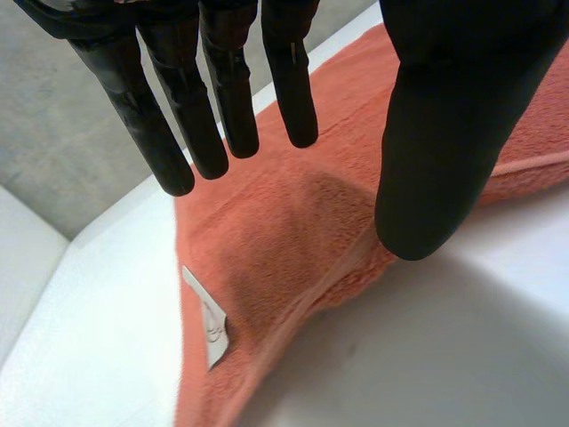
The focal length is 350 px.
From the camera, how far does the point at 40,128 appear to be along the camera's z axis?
0.58 meters

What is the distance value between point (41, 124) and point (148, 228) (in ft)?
1.08

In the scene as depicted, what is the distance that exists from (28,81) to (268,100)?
1.251 ft

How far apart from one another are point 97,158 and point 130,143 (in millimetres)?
63

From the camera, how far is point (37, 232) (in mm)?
573

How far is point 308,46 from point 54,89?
447 mm

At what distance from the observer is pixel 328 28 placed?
26.17 inches

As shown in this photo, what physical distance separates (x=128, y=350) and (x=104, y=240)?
11.69 inches

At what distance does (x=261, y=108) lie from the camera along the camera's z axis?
0.55 metres

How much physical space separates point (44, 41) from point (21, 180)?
0.23 meters

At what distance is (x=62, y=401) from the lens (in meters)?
0.25

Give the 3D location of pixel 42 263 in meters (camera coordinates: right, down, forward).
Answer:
(-0.371, 0.072, 0.528)

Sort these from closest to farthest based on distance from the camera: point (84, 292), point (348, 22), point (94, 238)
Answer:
1. point (84, 292)
2. point (94, 238)
3. point (348, 22)

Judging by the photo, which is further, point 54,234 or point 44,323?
point 54,234

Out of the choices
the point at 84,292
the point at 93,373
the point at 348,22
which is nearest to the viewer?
the point at 93,373

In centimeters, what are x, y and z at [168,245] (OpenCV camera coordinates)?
(-11.7, 2.9, 35.0)

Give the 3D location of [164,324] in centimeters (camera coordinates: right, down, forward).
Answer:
(-8.7, 7.8, 25.2)

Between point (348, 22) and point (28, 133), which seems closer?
point (28, 133)

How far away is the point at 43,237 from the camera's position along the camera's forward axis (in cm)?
57.5

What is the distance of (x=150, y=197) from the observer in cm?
52.8

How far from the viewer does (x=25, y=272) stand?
1.592ft

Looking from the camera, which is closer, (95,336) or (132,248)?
(95,336)

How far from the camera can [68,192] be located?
0.62 m
